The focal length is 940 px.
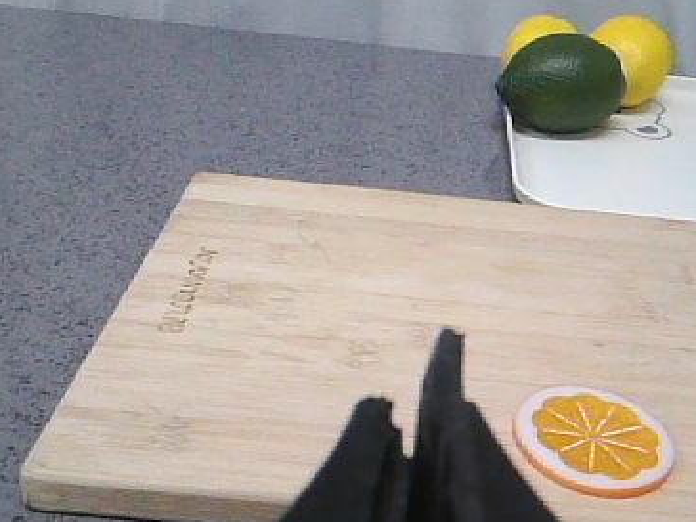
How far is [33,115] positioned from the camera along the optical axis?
24.61 inches

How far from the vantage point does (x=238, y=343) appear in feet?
1.27

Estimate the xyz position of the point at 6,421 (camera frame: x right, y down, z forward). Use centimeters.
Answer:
(-12.7, 6.0, 36.5)

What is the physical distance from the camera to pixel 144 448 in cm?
33.0

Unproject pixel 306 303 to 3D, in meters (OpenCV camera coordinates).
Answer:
(-0.018, 0.018, 0.415)

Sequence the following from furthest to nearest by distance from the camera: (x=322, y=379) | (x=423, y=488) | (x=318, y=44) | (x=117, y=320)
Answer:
(x=318, y=44) > (x=117, y=320) > (x=322, y=379) > (x=423, y=488)

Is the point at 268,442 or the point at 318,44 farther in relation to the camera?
the point at 318,44

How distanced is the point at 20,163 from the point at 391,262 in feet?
0.80

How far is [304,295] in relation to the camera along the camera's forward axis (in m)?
0.42

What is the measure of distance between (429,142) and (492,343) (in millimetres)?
260

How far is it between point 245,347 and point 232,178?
6.16 inches

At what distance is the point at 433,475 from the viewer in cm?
10.8

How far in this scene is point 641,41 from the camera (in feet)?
2.19

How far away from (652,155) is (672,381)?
0.29 metres

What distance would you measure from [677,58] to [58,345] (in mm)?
597

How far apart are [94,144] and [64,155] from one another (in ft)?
0.08

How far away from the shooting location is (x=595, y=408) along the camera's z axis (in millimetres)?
353

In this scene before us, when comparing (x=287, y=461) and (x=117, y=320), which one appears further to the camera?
(x=117, y=320)

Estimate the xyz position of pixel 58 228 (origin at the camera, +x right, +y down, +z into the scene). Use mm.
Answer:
(-147, -17, 496)

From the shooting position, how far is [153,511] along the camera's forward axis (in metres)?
0.32

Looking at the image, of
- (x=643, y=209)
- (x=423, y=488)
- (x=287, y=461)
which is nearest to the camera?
(x=423, y=488)

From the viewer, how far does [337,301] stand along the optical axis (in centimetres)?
41.8

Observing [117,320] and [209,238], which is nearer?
[117,320]
